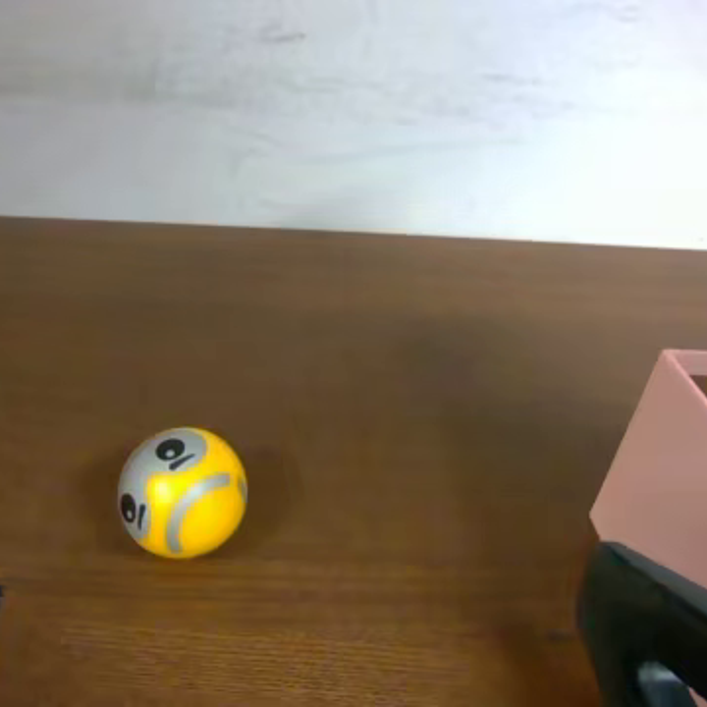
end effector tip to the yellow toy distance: 7.3in
